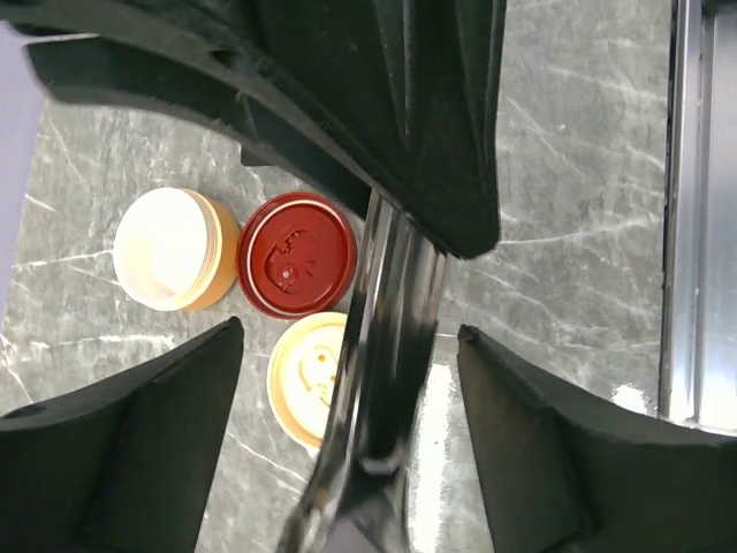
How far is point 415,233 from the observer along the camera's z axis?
11.9 cm

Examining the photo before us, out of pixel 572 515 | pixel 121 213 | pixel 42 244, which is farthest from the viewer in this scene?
pixel 42 244

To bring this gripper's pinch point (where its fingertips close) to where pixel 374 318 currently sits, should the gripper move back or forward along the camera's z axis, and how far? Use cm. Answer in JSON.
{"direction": "back", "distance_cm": 2.8}

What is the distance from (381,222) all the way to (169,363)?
6.4 centimetres

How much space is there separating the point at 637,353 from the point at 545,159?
16.4 cm

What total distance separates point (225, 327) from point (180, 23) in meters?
0.084

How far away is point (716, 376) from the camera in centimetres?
30.7

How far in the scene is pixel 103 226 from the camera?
0.517 meters

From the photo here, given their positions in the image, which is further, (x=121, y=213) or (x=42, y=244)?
(x=42, y=244)

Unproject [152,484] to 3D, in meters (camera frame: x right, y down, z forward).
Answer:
(-0.042, 0.041, 0.088)

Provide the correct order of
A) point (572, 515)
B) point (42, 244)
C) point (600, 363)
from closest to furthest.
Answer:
point (572, 515) → point (600, 363) → point (42, 244)

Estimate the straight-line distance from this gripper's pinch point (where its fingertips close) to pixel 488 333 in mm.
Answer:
237

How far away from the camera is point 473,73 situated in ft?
0.355

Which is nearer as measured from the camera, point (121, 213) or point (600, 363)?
point (600, 363)

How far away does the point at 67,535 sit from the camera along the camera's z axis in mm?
68

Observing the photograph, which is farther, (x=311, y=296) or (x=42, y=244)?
(x=42, y=244)

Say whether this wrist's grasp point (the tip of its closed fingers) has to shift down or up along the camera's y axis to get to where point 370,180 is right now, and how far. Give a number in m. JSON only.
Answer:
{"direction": "up", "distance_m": 0.041}

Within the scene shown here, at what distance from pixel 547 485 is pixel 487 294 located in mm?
297

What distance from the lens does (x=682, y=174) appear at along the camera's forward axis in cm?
32.9

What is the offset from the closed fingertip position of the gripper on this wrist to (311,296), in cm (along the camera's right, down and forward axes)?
(-4.4, -0.2, 25.9)

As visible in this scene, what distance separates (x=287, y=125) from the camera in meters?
0.130

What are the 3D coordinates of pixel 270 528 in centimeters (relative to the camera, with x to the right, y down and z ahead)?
(-8.7, 22.4, 40.2)

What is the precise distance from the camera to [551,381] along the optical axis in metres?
0.095

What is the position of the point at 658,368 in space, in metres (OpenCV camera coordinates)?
(0.208, 0.063, 0.319)

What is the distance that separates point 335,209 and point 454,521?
27.7 centimetres

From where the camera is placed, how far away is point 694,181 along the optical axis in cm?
32.6

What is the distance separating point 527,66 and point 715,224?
0.622ft
